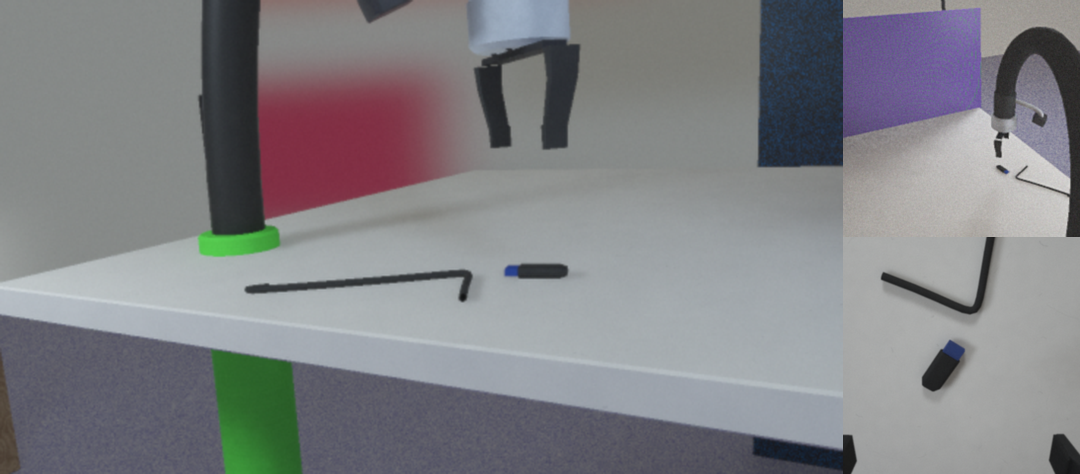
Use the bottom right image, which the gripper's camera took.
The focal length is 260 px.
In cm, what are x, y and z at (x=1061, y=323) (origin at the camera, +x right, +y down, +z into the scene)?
(8.7, -2.8, 22.5)

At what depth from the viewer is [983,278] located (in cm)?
20.3

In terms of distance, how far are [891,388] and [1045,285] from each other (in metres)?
0.17

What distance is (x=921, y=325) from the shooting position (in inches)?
8.89

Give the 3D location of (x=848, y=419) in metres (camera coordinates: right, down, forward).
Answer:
(-0.118, 0.066, 0.265)

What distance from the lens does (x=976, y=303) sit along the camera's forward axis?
0.694ft

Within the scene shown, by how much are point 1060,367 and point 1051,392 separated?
0.03 metres

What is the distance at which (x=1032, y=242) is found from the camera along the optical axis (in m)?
0.20

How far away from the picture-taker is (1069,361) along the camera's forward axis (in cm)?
23.9

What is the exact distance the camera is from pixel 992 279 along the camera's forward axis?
0.21 m

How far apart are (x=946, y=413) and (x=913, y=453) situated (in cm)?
6.6

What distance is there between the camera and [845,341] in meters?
0.23

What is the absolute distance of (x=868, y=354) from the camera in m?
0.24

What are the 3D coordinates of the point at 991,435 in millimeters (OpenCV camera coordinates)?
(32, 84, 273)

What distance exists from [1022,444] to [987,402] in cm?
6.5

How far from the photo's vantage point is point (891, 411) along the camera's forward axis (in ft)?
0.86
